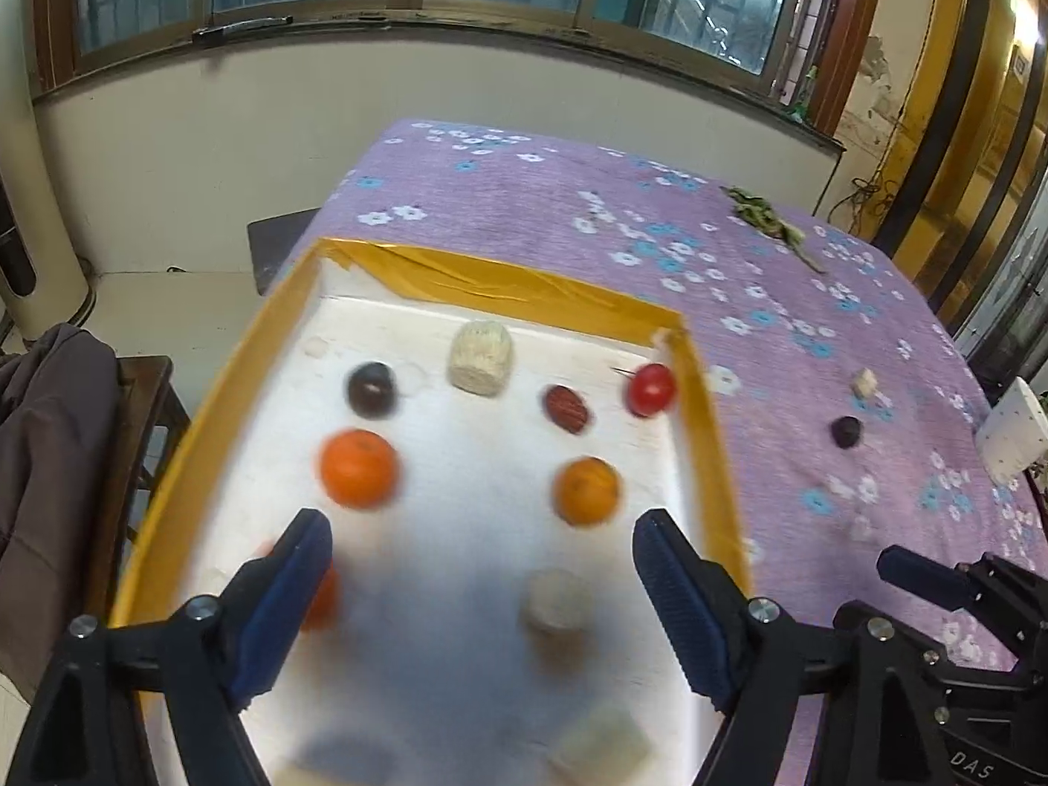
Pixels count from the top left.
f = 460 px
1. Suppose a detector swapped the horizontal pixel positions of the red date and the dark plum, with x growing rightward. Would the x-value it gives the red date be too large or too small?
Too small.
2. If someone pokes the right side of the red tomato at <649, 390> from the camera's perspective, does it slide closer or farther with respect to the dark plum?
Closer.
